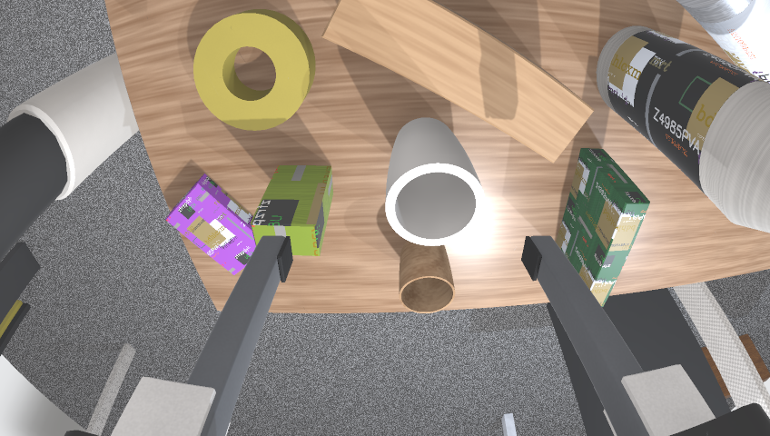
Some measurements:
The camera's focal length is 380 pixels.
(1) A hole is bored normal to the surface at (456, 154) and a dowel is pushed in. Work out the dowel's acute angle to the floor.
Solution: 2 deg
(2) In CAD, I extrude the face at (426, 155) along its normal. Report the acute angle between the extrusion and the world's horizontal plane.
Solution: 1 deg
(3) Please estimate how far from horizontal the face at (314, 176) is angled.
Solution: 90 deg
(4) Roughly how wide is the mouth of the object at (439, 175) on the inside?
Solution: 3.9 centimeters
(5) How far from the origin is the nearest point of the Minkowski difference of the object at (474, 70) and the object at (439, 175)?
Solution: 2.5 centimeters
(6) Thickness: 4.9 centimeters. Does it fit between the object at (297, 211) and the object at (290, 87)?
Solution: Nope
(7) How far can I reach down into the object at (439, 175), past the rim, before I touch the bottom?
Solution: 6.0 centimeters
